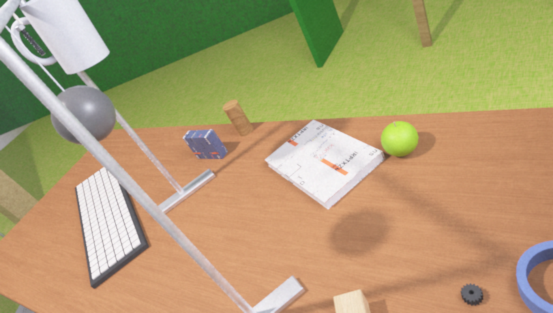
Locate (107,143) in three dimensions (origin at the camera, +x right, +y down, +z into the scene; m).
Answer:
(-0.548, -0.043, 1.290)

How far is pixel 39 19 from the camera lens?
553 millimetres

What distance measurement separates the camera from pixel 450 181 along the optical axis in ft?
2.011

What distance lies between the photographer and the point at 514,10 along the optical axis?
2127mm

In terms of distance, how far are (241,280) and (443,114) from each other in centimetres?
46.3

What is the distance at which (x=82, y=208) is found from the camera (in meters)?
1.007

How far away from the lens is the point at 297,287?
0.578 metres

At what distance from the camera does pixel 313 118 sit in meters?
2.193

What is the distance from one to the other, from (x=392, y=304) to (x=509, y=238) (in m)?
0.171

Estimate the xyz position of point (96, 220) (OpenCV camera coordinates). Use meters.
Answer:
(-0.427, 0.150, 0.942)

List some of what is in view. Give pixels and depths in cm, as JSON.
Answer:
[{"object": "gear", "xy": [471, 294], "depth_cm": 48.1}, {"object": "cylinder", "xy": [238, 118], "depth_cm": 93.1}, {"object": "book", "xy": [324, 162], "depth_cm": 74.0}, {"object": "keyboard", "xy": [107, 226], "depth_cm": 90.4}]

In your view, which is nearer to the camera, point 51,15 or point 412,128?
point 51,15

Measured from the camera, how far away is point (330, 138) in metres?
0.784

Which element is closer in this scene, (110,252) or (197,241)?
(197,241)

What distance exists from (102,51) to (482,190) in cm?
60.4

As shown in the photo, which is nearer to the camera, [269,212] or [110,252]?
[269,212]

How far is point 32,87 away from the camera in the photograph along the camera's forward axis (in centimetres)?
32.8

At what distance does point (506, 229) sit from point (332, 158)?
30.7 cm
